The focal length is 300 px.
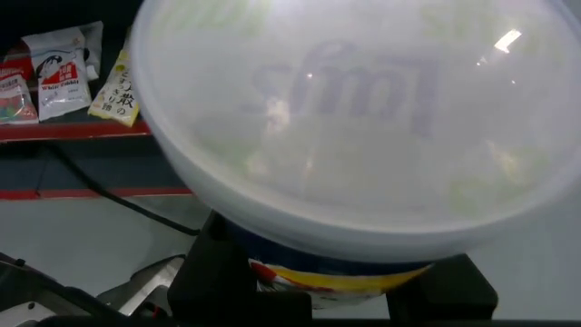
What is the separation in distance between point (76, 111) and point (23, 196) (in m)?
0.718

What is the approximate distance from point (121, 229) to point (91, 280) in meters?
0.194

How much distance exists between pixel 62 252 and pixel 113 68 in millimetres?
777

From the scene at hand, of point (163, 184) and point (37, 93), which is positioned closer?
point (37, 93)

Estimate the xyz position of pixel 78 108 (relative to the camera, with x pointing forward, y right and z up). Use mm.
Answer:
(732, -517, 138)

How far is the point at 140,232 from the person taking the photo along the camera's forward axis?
109.7cm

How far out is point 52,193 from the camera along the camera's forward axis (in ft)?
3.773

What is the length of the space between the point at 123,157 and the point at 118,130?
1.518 feet

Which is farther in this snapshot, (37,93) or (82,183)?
(82,183)

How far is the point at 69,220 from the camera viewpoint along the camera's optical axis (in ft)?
3.725

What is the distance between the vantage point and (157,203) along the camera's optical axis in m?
1.127

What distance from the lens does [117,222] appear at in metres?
1.115

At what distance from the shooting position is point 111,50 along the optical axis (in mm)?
801

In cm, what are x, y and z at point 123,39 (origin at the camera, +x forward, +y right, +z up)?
(80.0, -44.3, 33.7)

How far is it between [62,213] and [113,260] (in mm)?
298

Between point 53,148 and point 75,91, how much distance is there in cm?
60.1

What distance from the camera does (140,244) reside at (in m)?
1.082

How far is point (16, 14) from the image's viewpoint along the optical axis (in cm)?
79.4

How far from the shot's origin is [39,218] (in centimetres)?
115.0

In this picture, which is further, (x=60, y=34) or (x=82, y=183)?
(x=82, y=183)

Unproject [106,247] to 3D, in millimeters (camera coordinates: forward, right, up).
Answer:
(1090, -665, -303)
